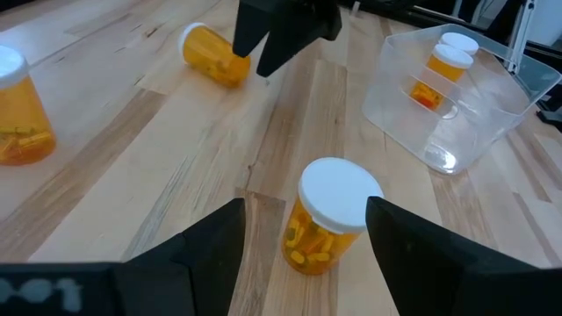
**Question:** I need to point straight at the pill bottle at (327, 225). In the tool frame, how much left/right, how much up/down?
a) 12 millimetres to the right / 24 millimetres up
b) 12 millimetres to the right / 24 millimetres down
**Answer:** b) 12 millimetres to the right / 24 millimetres down

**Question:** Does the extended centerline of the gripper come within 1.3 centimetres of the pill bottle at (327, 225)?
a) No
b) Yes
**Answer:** a) No

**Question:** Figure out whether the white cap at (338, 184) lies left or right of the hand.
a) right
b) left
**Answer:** a) right

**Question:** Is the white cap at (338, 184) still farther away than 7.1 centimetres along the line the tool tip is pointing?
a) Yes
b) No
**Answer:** b) No

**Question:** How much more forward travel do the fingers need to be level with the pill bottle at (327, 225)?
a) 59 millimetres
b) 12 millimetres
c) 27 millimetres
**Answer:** c) 27 millimetres

